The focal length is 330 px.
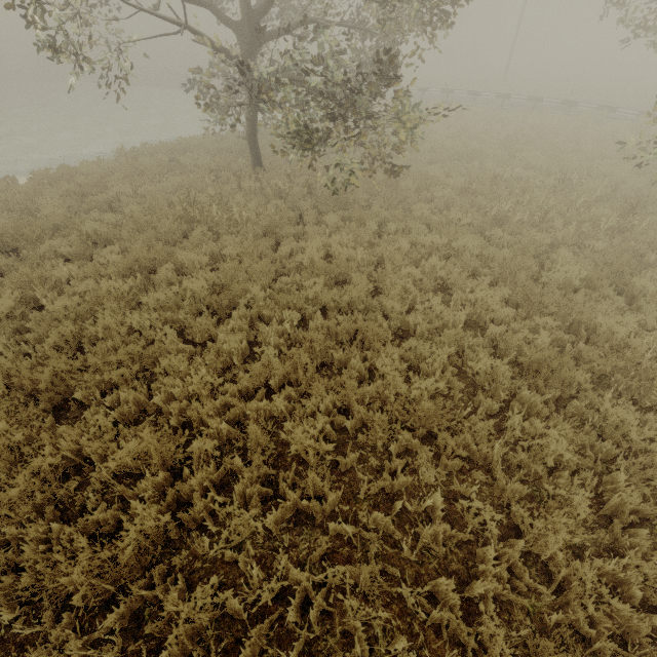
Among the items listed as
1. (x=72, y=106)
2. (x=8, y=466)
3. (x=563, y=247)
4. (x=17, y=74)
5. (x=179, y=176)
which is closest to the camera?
(x=8, y=466)

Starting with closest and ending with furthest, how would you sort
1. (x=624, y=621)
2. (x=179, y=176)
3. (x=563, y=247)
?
(x=624, y=621) → (x=563, y=247) → (x=179, y=176)

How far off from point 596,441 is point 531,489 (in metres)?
1.26

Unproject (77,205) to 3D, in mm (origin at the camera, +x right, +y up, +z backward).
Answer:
(-7897, 3860, -10336)

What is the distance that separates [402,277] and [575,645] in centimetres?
533

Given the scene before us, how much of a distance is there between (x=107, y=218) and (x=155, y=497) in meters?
8.32

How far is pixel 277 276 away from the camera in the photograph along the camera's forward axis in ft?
24.2

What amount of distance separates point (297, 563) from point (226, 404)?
2.19 metres

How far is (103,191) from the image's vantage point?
11.1 metres

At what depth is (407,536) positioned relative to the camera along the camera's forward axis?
3486mm

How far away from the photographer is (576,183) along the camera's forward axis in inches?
404

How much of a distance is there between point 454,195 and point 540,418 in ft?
24.9

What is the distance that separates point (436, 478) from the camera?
12.9 feet

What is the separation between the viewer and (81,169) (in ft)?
40.1

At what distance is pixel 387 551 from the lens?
11.1 ft

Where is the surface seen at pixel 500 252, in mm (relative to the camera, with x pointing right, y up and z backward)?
(3846, 1711, -7348)

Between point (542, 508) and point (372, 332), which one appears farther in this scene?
point (372, 332)

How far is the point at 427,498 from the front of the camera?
135 inches

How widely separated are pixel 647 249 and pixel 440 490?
7599 mm

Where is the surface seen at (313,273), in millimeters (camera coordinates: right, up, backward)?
(-306, 1127, -6742)

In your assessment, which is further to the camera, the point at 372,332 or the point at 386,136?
the point at 386,136

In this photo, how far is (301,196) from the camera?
9656mm

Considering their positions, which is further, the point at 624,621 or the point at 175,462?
the point at 175,462
